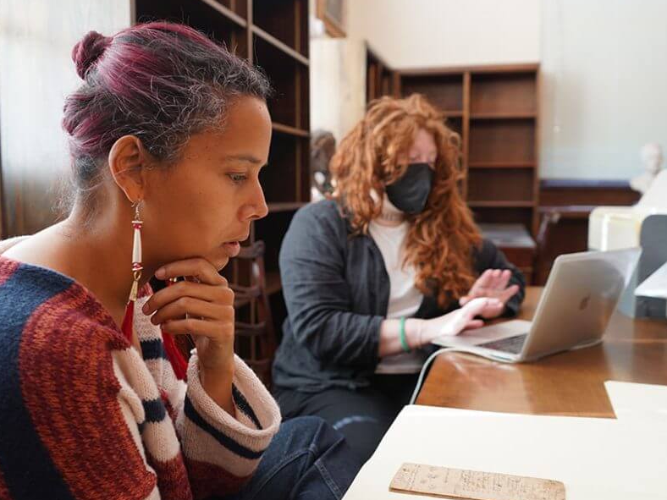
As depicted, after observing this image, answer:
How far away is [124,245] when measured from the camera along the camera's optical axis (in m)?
0.81

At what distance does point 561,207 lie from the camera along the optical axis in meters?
5.57

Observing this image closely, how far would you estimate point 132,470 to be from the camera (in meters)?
0.68

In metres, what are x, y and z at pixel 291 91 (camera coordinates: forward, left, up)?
(2.96, 0.18, 0.69)

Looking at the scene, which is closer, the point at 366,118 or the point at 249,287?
the point at 366,118

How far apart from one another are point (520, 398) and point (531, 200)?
15.7 feet

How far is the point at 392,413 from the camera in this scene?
161 cm

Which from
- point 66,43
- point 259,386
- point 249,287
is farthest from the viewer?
point 249,287

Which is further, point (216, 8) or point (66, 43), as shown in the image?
point (216, 8)

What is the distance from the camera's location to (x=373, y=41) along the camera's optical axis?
19.8 ft

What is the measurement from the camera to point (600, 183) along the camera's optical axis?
18.4 ft

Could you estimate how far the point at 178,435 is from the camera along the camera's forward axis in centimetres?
98

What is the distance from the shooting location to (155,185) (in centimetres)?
79

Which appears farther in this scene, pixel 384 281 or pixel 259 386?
pixel 384 281

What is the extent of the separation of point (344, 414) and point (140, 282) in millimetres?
804

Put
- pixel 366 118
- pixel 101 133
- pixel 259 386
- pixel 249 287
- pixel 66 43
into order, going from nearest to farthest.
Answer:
pixel 101 133 < pixel 259 386 < pixel 66 43 < pixel 366 118 < pixel 249 287

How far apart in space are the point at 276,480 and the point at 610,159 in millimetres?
5365

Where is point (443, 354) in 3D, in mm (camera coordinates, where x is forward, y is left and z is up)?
(1329, -213, -204)

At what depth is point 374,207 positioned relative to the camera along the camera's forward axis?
5.95ft

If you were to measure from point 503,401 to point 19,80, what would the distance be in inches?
50.5

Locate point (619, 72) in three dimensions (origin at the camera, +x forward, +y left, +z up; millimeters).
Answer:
(5691, -2358, 1468)

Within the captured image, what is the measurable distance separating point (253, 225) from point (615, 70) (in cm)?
426

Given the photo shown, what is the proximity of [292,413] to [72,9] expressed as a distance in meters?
1.05
